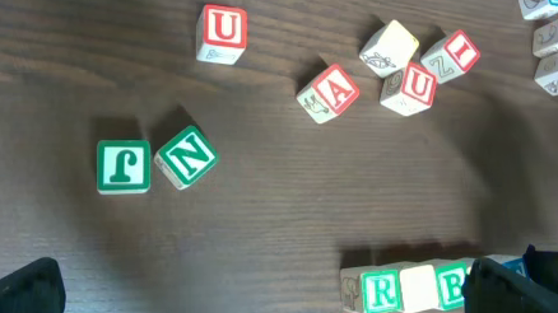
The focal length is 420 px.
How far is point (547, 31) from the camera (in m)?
0.420
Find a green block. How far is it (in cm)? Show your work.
Location: (122, 155)
Endpoints: (124, 141), (124, 194)
Apparent size = 194 - 141 = 53 px
Real size ≈ 3.1 cm
Distance = focal length × real size / apparent size = 420 × 3.1 / 53 = 24.6 cm
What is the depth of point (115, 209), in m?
0.269
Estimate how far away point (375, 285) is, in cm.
28.6
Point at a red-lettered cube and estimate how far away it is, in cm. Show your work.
Location: (222, 32)
Endpoints: (221, 6), (221, 62)
Apparent size = 62 - 6 = 56 px
Real size ≈ 3.9 cm
Distance = focal length × real size / apparent size = 420 × 3.9 / 56 = 29.2 cm
